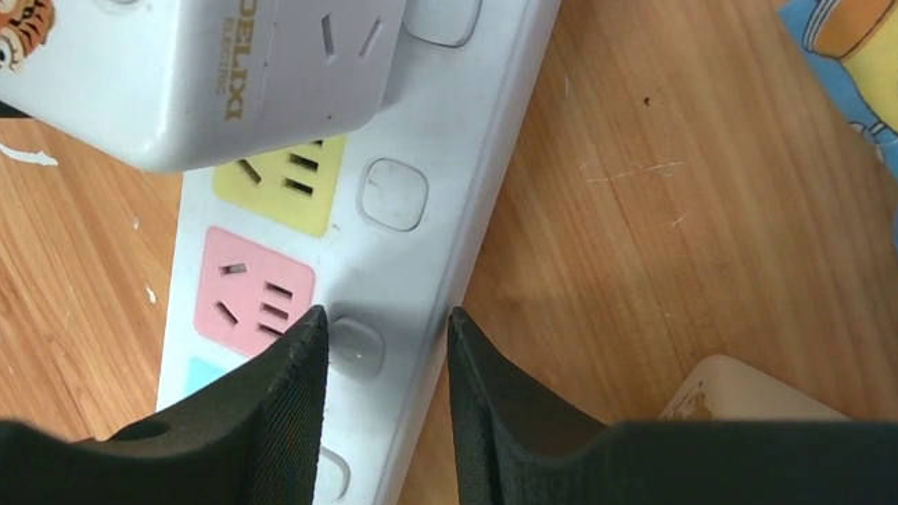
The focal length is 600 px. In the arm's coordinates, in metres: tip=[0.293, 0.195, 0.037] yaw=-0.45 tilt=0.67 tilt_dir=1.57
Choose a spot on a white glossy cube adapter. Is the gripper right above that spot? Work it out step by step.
White glossy cube adapter: at (185, 32)
Going straight down, the gripper lands at: (390, 319)
Offset right in the picture ≈ 0.000 m
Offset up in the picture ≈ 0.063 m
Picture right, in the arm's axes = (cos(yaw), sin(yaw)) = (cos(-0.45), sin(-0.45)) = (0.900, -0.435)
Picture up, in the arm's axes = (-sin(yaw), cos(yaw)) = (0.435, 0.900)
Move = offset right × picture right + offset up × picture up = 0.000 × (0.900, -0.435) + 0.063 × (0.435, 0.900) = (0.027, 0.057) m
Target = tip + move = (0.293, 0.195) + (0.027, 0.057) = (0.320, 0.252) m
Length of the move = √(0.027² + 0.057²) = 0.063 m
Lined up (within 0.02 m)? 0.063 ≥ 0.02, so no
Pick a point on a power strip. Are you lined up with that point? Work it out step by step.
Power strip: at (340, 222)
Going straight down, the gripper lands at: (390, 319)
Offset right in the picture ≈ -0.010 m
Offset up in the picture ≈ 0.025 m
Picture right, in the arm's axes = (cos(yaw), sin(yaw)) = (cos(-0.45), sin(-0.45)) = (0.900, -0.435)
Picture up, in the arm's axes = (-sin(yaw), cos(yaw)) = (0.435, 0.900)
Move = offset right × picture right + offset up × picture up = -0.010 × (0.900, -0.435) + 0.025 × (0.435, 0.900) = (0.002, 0.027) m
Target = tip + move = (0.293, 0.195) + (0.002, 0.027) = (0.295, 0.222) m
Length of the move = √(0.002² + 0.027²) = 0.027 m
Lined up (within 0.02 m)? 0.027 ≥ 0.02, so no
